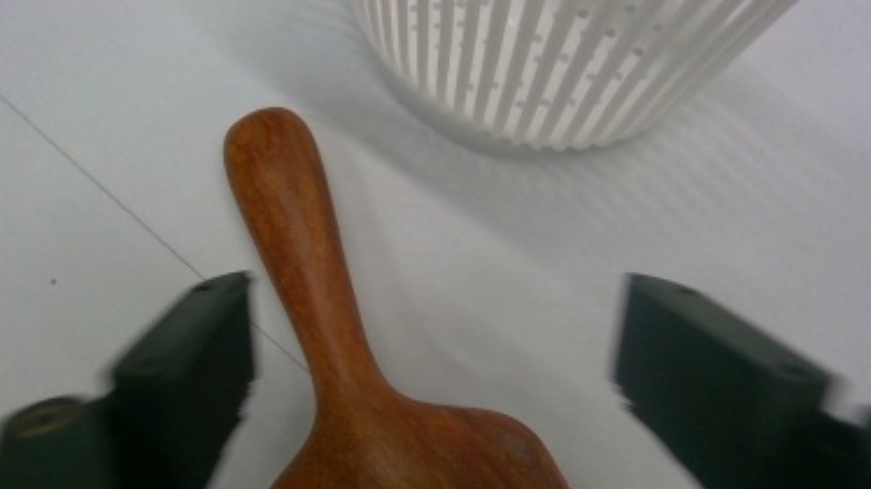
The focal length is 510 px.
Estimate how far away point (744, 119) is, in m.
0.165
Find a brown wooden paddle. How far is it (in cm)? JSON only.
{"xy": [418, 480], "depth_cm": 11.5}
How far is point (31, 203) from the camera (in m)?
0.181
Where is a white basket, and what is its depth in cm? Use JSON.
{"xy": [562, 73], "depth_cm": 12.2}
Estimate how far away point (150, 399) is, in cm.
6.4
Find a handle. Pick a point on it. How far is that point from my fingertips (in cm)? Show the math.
Where the fingertips would meet: pixel (428, 308), depth ≈ 11.2 cm
Handle: pixel (273, 166), depth ≈ 15.4 cm
Ahead = object depth − fingertip depth = 15.4 − 11.2 = 4.2 cm
Right of the fingertips ≈ -4.4 cm
Down from the fingertips ≈ -4.1 cm
Total distance = √(ahead² + right² + down²) = √(4.2² + (-4.4)² + (-4.1)²) = 7.3 cm
